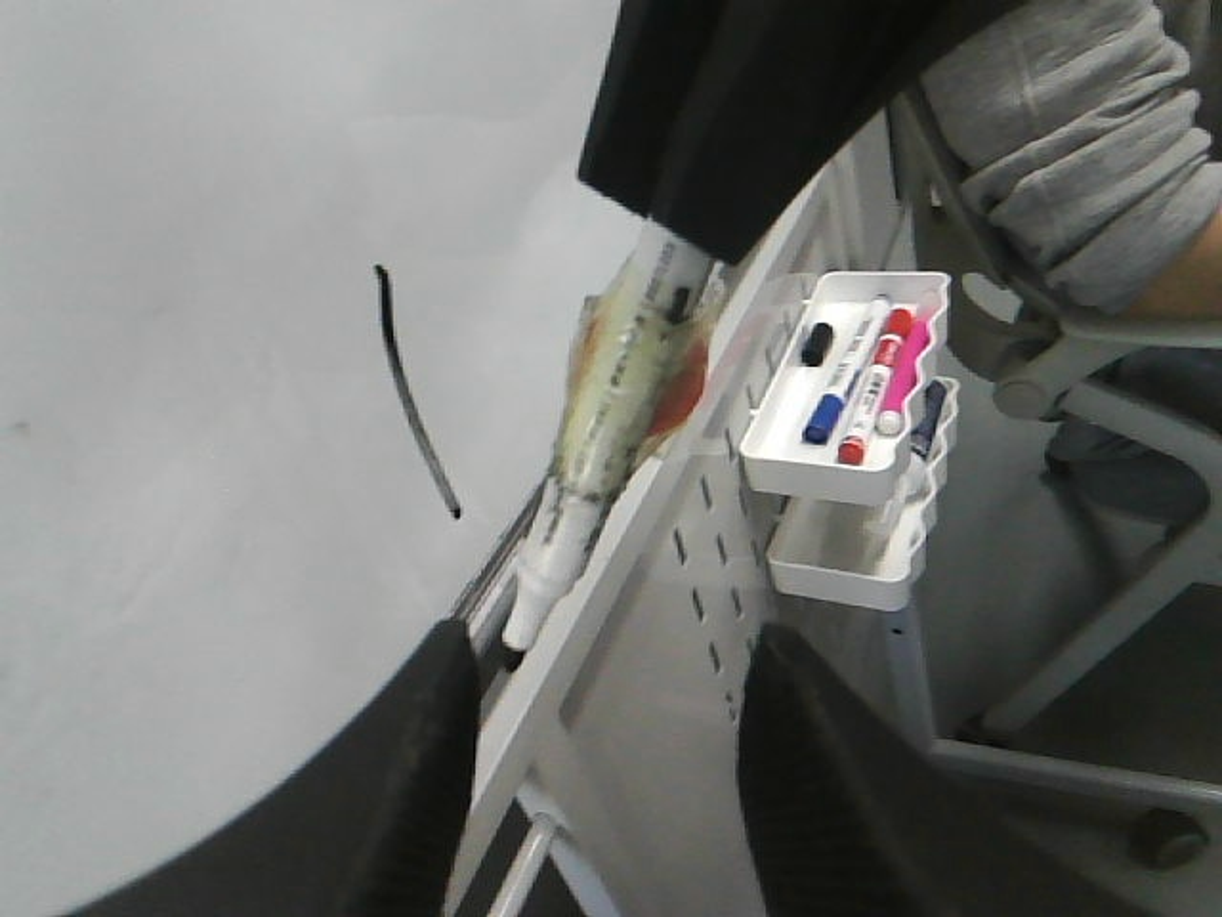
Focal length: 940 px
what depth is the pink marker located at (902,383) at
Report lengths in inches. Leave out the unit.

22.1

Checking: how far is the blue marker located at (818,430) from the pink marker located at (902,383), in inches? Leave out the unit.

2.4

